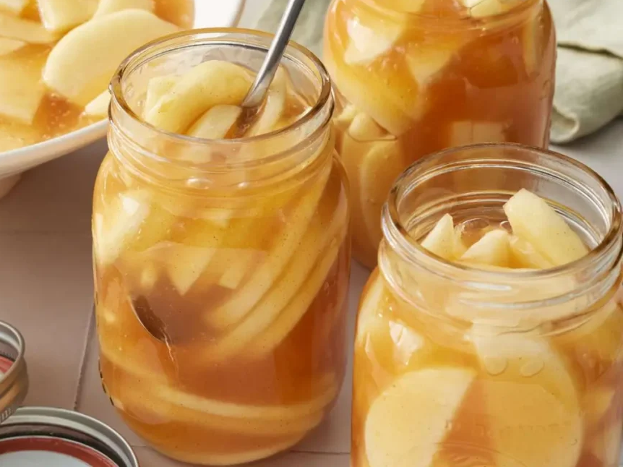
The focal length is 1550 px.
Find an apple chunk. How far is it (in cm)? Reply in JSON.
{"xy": [99, 53], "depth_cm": 59.9}
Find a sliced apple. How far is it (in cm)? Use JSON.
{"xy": [272, 260], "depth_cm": 47.9}
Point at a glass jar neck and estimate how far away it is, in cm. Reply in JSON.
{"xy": [219, 154], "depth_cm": 46.4}
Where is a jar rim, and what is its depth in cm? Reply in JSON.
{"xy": [242, 43], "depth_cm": 51.5}
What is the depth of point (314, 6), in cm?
71.4
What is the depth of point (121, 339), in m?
0.505
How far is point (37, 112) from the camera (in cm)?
59.9
